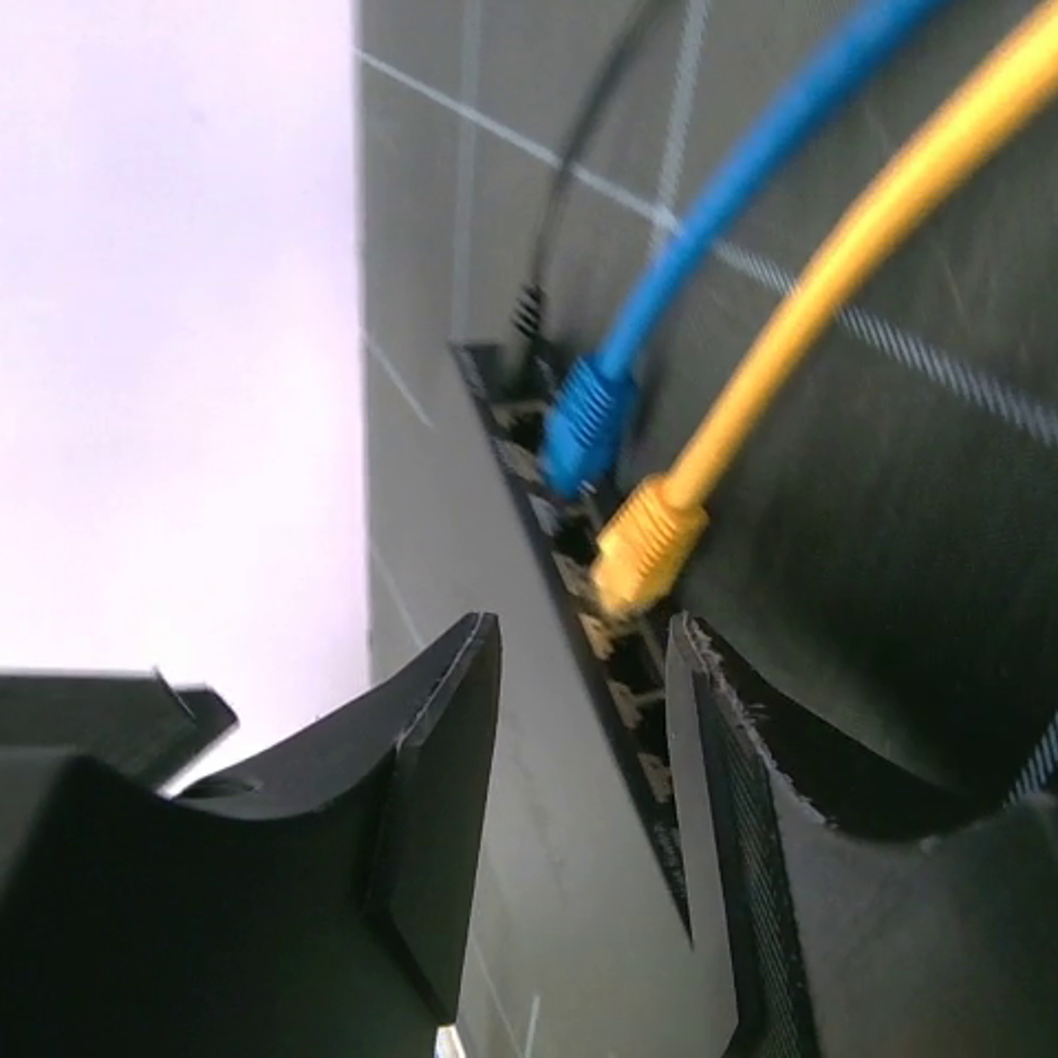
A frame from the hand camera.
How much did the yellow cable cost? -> I can't tell the cable's price from the photo.
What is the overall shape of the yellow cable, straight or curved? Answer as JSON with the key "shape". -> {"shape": "curved"}
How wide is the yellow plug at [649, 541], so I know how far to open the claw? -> Close to 1.6 centimeters.
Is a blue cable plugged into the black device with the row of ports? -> Yes, it is.
